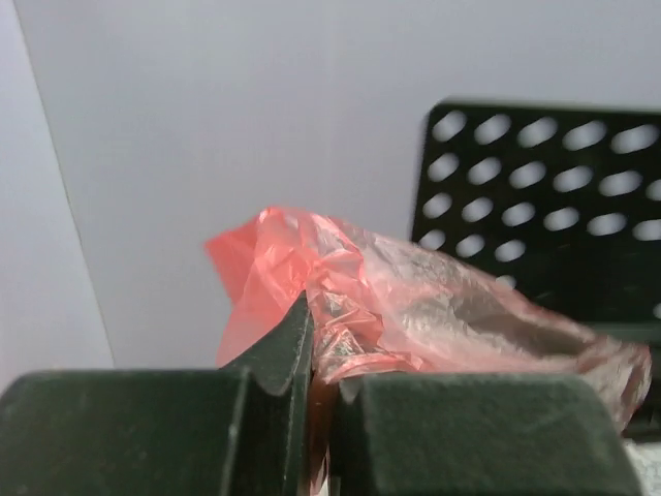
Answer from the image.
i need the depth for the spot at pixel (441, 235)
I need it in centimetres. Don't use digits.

forty-six centimetres

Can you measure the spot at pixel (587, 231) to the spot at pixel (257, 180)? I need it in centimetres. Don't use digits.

forty-three centimetres

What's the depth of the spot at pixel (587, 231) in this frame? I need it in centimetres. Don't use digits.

forty-two centimetres

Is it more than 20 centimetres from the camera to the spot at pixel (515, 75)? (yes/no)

yes

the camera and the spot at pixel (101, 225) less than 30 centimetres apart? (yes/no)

no

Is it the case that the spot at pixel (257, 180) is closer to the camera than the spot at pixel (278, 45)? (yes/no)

no

